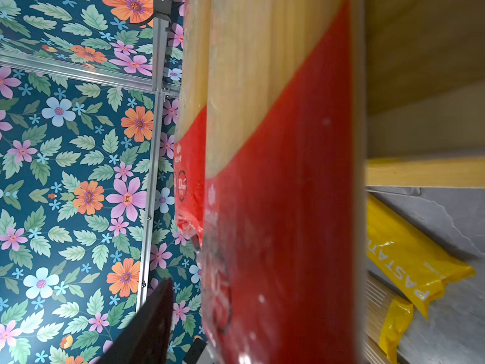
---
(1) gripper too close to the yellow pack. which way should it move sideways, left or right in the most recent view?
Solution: Left
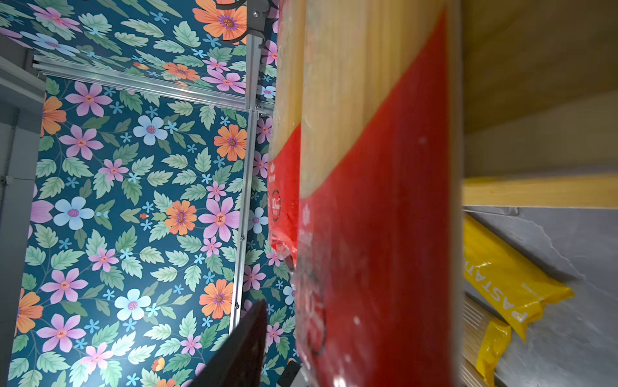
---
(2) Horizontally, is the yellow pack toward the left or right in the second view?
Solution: Right
